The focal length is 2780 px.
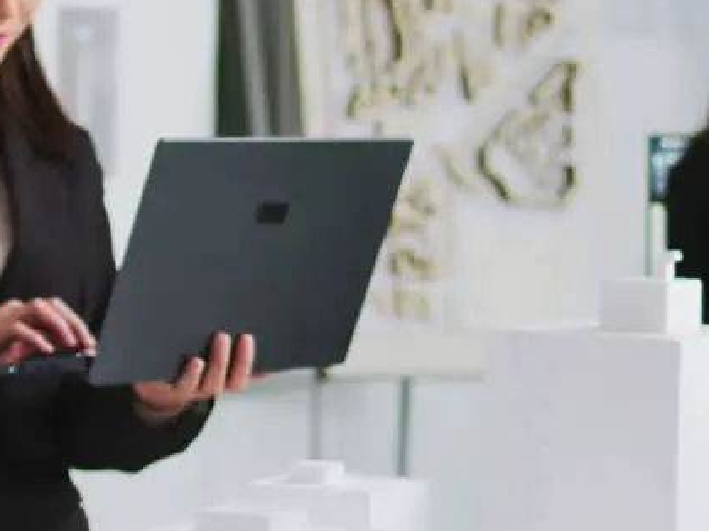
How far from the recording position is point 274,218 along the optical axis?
2156 mm

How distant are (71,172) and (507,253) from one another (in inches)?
156

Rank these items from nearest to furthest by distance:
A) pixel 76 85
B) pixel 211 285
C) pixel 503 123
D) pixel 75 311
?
1. pixel 211 285
2. pixel 75 311
3. pixel 76 85
4. pixel 503 123

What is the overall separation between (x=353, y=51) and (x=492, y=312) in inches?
31.5

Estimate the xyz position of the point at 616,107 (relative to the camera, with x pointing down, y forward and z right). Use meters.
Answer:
(-0.44, 7.79, 0.73)

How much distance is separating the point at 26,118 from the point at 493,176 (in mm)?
3921

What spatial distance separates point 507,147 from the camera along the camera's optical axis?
21.8ft

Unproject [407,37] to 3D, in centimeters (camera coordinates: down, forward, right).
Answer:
(-52, 631, 12)

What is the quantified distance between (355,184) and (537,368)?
0.34 metres

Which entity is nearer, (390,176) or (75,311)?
(390,176)

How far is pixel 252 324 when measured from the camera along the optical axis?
224cm

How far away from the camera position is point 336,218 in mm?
2229

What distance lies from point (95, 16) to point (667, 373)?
372cm

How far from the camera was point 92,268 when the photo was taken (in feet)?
8.98

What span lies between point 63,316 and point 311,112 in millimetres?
3602

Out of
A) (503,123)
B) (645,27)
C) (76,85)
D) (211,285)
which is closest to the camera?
(211,285)

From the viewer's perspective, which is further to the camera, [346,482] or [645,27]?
[645,27]

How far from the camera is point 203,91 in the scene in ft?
19.2

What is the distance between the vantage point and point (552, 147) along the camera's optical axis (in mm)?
6771

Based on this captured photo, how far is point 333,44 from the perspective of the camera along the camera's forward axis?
6.10 m

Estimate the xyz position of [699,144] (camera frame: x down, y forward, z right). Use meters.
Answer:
(-0.15, 3.39, 0.42)

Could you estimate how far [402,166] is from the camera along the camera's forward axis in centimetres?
226
